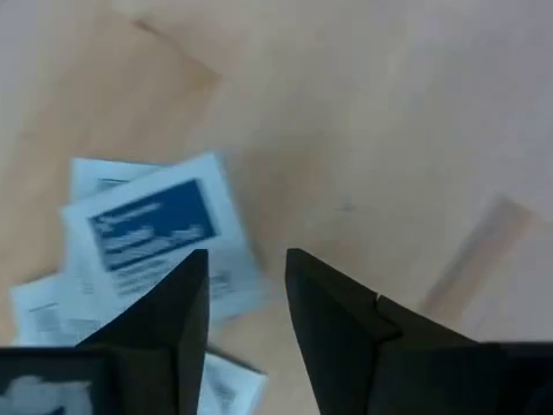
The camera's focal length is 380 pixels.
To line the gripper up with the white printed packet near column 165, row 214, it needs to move 3 centimeters to the left.
